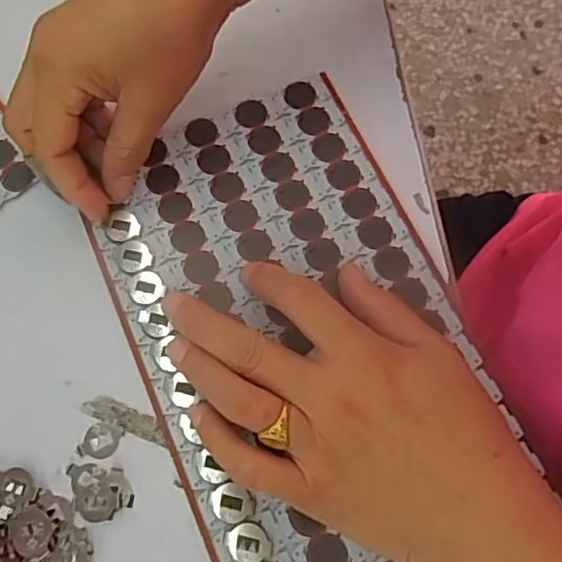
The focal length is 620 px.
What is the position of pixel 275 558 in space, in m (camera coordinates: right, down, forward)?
(-0.005, 0.121, 0.278)

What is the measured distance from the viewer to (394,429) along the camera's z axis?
10.18 inches

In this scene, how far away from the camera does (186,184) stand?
1.070 ft

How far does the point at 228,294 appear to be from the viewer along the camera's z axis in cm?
31.2

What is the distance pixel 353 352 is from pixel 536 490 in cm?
8.5

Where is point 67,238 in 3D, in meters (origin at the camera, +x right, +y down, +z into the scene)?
(-0.113, -0.022, 0.310)

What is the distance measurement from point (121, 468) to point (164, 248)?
11.0 centimetres

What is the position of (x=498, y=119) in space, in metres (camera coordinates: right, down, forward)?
(0.412, -0.318, 1.254)

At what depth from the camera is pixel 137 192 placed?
32.2 centimetres

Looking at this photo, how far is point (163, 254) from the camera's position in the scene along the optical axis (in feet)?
1.03

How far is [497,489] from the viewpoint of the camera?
0.828 feet

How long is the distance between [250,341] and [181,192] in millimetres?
97

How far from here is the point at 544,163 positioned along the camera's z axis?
122.3 centimetres

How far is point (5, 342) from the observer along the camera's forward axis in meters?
0.30

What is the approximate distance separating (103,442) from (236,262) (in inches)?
4.31

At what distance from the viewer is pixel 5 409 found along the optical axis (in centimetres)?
28.8

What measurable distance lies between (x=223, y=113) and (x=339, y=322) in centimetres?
14.4
